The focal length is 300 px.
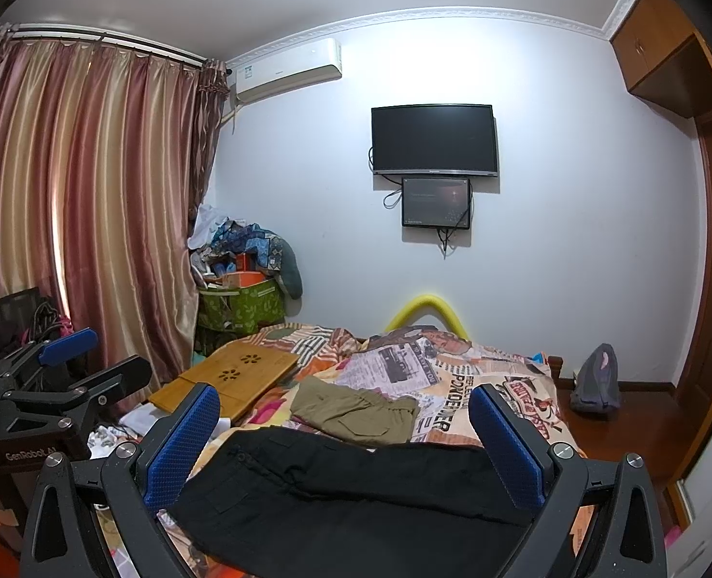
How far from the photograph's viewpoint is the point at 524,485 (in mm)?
65

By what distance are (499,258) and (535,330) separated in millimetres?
505

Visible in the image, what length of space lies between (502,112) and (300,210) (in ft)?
4.784

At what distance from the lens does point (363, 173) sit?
1766mm

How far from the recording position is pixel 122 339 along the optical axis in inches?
50.92

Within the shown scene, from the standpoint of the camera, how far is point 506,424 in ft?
0.275

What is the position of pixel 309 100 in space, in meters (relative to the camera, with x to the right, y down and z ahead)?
(-0.308, -1.325, 1.769)

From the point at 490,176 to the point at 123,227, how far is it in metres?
2.134

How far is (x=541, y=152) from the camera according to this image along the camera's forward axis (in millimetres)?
1352

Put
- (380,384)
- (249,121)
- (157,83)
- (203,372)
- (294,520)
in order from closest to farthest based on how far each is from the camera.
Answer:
(294,520), (380,384), (203,372), (157,83), (249,121)

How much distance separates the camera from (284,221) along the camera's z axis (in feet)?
6.635

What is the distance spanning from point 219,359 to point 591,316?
204.3 cm

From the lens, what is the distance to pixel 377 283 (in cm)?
189.3

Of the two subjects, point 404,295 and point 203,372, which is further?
point 404,295

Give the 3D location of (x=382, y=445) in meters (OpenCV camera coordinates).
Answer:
(0.059, 0.330, 0.568)

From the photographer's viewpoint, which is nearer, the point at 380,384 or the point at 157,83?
the point at 380,384

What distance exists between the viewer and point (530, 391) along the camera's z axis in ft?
2.283

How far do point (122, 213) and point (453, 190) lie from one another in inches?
75.71

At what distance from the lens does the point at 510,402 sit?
65.8 cm

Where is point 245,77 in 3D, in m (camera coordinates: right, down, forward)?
(-0.819, -1.650, 1.755)

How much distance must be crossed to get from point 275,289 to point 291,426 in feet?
4.740

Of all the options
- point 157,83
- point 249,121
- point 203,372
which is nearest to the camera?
point 203,372

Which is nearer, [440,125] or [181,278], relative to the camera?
[440,125]
